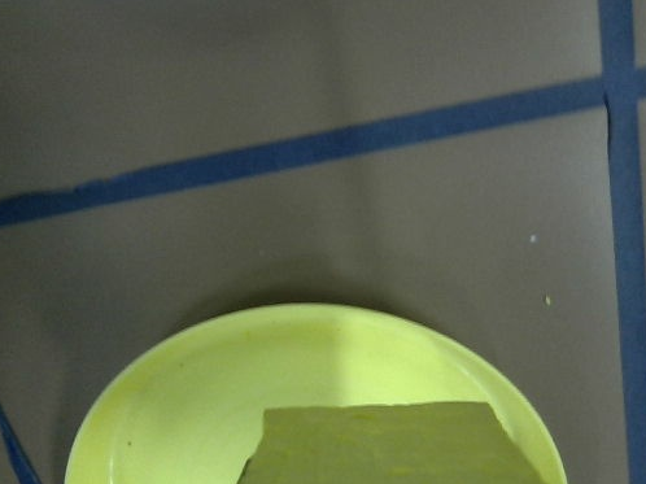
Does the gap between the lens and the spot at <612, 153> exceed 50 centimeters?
No.
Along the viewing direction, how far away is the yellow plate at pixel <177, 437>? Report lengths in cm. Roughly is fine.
23 centimeters.
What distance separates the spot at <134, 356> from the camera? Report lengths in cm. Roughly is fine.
23 centimeters.
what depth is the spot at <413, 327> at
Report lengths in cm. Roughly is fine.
21 centimeters.
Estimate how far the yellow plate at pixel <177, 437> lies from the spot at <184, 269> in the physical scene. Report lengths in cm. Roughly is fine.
7 centimeters.
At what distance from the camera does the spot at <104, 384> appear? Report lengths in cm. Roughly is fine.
23 centimeters.
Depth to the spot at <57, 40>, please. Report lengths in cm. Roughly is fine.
20 centimeters.
